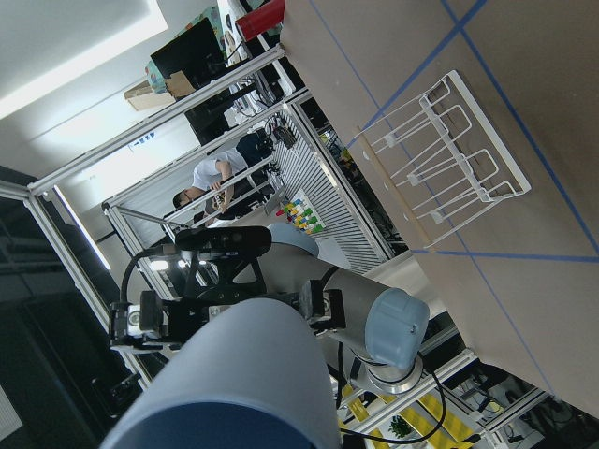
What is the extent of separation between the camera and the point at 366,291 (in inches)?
18.95

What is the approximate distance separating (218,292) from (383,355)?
206mm

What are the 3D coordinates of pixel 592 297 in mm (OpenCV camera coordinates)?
(477, 122, 701)

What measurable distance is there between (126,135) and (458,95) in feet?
3.308

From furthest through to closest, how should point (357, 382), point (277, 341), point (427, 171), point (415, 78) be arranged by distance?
point (427, 171) > point (415, 78) > point (357, 382) > point (277, 341)

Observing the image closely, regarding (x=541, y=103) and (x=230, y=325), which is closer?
(x=230, y=325)

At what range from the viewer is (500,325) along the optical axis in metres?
1.115

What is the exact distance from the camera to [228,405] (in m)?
0.188

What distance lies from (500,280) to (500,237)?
0.154 meters

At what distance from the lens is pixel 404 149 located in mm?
1028

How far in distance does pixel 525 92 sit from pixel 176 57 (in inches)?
71.24

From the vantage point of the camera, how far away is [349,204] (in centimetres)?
202.4

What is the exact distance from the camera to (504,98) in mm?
626

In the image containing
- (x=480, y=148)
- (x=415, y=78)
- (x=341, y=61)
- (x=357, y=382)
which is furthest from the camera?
(x=341, y=61)

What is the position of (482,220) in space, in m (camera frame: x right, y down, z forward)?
(0.374, -0.006, 0.885)

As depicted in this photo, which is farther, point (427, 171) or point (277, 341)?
point (427, 171)

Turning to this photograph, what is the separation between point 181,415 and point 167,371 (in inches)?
1.05

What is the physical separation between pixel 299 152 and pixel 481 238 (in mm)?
1463

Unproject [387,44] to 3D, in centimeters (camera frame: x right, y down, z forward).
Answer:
(16.8, -34.1, 82.4)

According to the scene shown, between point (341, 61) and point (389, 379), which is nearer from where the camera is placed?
point (389, 379)

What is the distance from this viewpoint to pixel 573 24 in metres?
0.463

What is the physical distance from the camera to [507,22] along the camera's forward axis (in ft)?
1.775

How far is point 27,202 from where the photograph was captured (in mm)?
1288
